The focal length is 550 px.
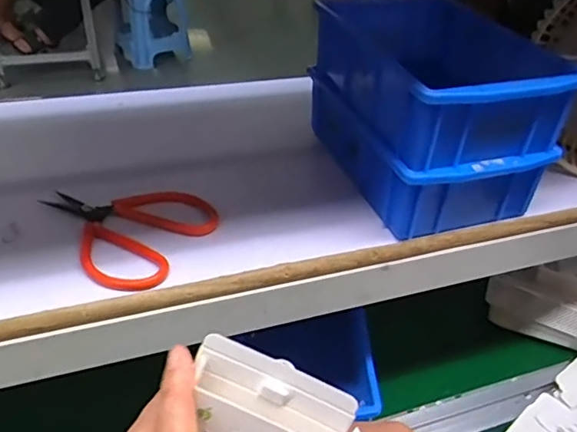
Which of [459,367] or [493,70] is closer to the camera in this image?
[493,70]

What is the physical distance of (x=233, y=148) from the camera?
1.896 ft

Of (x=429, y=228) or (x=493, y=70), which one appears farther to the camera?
(x=493, y=70)

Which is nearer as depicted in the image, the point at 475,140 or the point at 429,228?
the point at 475,140

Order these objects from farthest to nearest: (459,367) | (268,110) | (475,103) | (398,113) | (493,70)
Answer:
(459,367)
(268,110)
(493,70)
(398,113)
(475,103)

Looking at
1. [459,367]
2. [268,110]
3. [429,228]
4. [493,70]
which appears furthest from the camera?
[459,367]

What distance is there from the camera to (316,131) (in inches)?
20.36

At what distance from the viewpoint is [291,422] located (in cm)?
25.7

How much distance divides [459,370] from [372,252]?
0.335 m

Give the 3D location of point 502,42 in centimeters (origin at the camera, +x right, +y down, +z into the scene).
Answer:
(17.6, -14.2, 44.4)

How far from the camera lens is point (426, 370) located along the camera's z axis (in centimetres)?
66.9

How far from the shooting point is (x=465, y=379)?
2.160ft

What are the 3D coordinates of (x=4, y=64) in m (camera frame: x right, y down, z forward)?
(-1.301, -0.699, 2.598)

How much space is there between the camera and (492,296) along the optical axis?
2.070 feet

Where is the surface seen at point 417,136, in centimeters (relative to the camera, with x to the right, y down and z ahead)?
(8.5, -5.2, 36.0)

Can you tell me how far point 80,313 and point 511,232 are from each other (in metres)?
0.322

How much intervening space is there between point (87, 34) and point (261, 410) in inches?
105.38

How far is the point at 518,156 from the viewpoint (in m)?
0.386

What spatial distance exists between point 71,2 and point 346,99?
2489 millimetres

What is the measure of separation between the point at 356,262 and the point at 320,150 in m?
0.163

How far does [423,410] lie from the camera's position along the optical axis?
21.93 inches

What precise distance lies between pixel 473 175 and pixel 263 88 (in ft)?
0.843

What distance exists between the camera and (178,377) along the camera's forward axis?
9.65 inches
